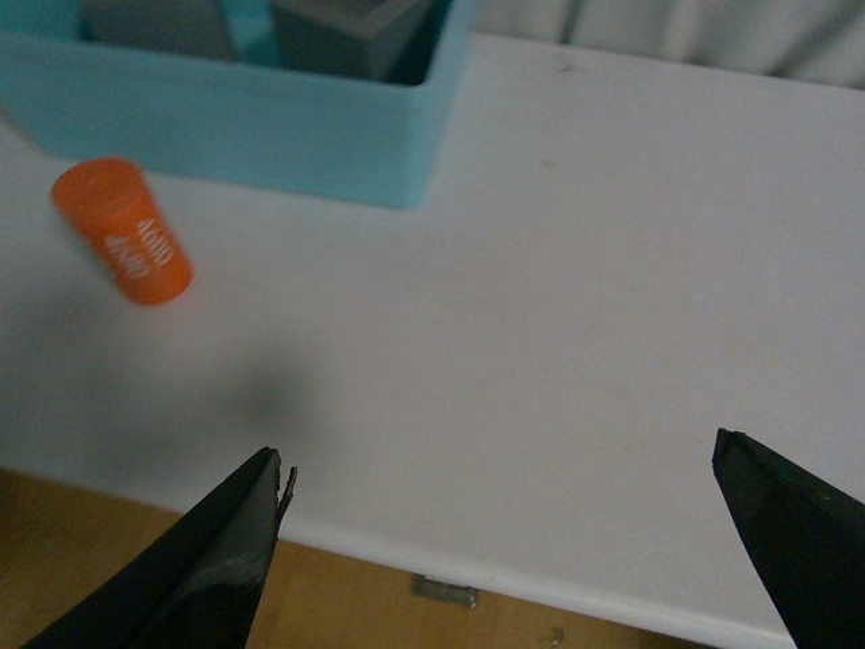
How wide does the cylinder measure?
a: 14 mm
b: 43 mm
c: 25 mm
b
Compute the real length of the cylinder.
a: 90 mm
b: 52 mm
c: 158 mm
a
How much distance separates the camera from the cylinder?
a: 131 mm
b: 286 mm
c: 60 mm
b
